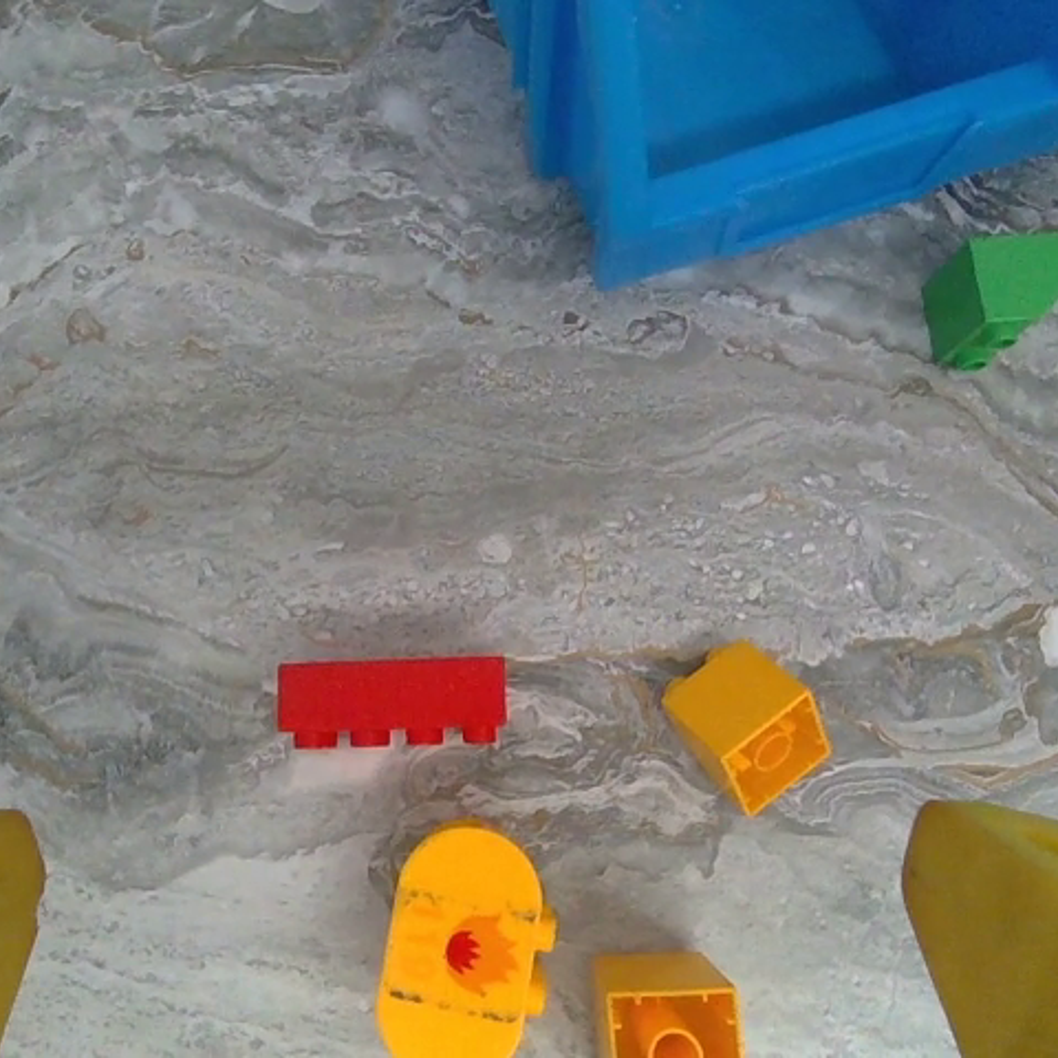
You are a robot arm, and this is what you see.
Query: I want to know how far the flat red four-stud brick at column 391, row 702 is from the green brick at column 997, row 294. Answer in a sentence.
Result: They're about 22 centimeters apart.
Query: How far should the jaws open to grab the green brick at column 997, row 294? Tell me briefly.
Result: Probably around 3 centimeters.
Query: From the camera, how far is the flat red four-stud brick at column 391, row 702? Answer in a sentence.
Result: It's roughly 24 centimeters from the lens.
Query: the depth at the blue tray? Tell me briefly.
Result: About 25 centimeters.
